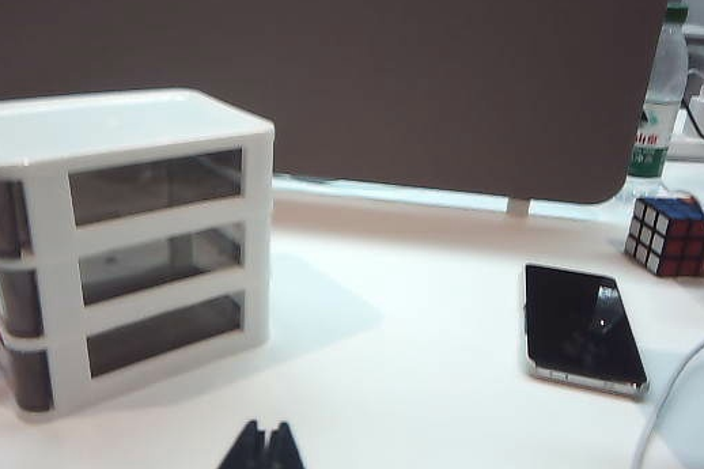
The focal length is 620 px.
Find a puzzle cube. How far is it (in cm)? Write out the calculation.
Position in the image: (676, 233)
Edge pixels: (672, 197), (672, 276)
Span in the image = 276 − 197 = 79 px
True span ≈ 7.1 cm
Depth = focal length × true span ÷ span in the image = 620 × 7.1 ÷ 79 = 55.7 cm
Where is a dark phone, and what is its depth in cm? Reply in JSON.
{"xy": [582, 325], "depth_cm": 45.4}
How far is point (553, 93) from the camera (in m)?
0.611
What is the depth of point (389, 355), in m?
0.426
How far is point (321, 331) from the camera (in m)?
0.452
